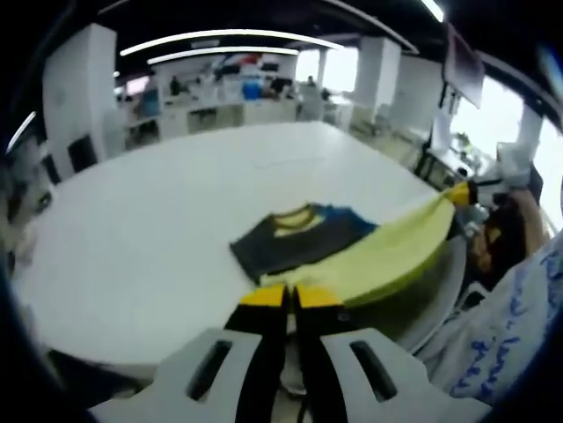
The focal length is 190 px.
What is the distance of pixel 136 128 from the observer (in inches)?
101.96

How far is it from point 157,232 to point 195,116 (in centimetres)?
484.5

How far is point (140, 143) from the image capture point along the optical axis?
8.261ft

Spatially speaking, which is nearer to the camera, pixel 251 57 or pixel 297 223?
pixel 297 223

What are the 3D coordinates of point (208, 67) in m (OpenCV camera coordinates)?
(-2.479, -4.264, 4.203)

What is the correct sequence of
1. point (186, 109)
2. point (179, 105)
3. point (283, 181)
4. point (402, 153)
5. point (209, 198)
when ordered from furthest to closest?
point (402, 153)
point (179, 105)
point (186, 109)
point (283, 181)
point (209, 198)

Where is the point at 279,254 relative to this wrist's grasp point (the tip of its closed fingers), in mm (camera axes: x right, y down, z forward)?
(-18, 55, 282)

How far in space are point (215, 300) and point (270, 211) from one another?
28.4 cm

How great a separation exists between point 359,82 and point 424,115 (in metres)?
1.819

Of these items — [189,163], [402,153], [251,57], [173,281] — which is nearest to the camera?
[173,281]

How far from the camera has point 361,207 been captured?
0.569 metres

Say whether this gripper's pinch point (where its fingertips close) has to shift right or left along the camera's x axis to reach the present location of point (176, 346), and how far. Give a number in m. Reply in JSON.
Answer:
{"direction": "left", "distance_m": 0.197}

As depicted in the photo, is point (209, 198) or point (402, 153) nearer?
point (209, 198)

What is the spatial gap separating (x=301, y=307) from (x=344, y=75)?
5517 mm

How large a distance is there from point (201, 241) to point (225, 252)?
2.91 inches

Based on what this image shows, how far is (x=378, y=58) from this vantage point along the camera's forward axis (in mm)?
2903

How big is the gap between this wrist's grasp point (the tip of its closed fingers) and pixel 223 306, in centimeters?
25.5

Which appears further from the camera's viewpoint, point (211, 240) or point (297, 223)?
point (297, 223)

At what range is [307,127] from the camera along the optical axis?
4.045 feet

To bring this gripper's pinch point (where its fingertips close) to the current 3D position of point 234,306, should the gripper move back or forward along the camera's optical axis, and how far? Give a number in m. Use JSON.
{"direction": "forward", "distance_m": 0.182}

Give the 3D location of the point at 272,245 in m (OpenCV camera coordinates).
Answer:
(-0.038, 0.090, 0.426)

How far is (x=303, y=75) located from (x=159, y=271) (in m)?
6.109

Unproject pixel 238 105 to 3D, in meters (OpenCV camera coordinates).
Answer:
(-0.704, -1.426, 2.320)

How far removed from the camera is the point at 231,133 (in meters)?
1.039

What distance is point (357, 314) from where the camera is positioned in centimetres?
30.7

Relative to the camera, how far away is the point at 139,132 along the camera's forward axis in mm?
2630

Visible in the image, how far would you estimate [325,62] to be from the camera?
14.020ft
